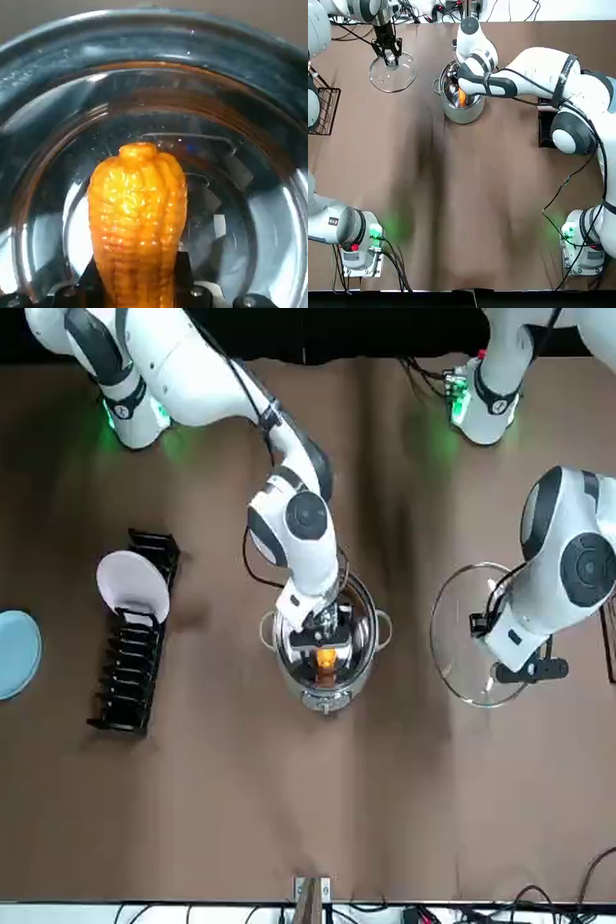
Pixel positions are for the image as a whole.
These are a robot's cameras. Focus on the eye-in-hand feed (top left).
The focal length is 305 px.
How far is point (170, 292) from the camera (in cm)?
12.9
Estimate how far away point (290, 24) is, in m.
0.243
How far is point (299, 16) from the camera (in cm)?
24.2
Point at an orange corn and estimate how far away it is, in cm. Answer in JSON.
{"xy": [138, 220], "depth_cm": 12.0}
